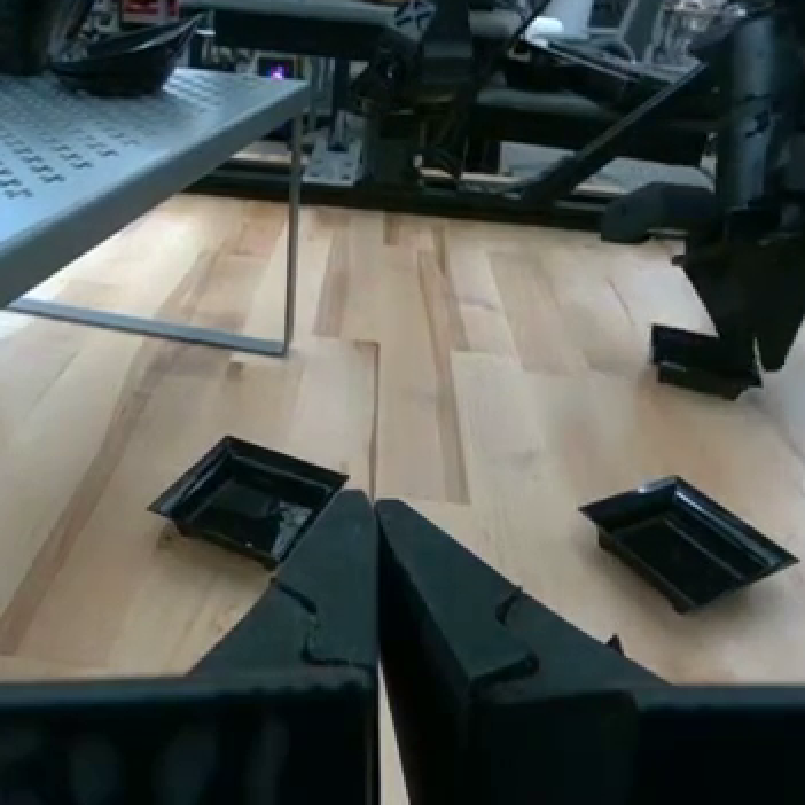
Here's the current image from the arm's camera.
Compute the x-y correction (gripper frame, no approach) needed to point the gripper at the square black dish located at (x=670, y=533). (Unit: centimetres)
right by 14.5 centimetres, then down by 10.9 centimetres
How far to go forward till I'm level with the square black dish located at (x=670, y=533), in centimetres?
18.8 centimetres
